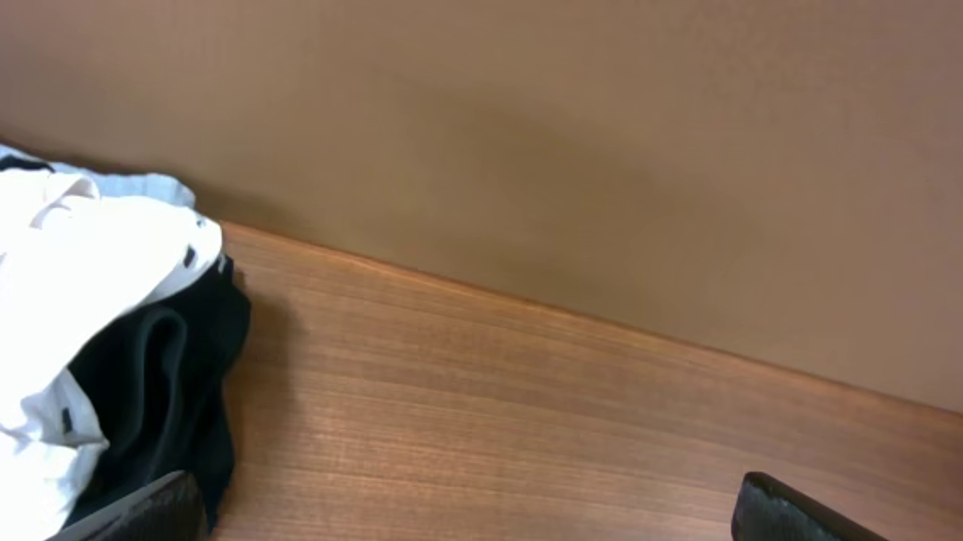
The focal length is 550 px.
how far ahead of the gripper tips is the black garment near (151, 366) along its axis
I'd say 15.5 cm.
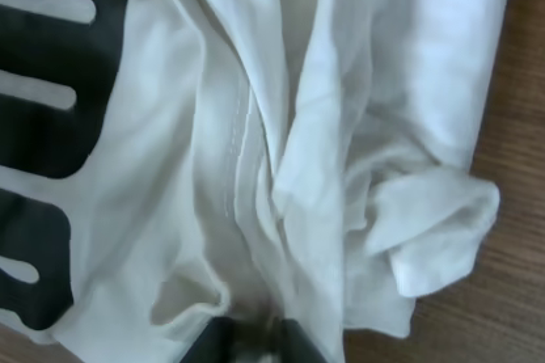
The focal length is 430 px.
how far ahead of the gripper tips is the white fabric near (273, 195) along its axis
I'd say 4.4 cm.
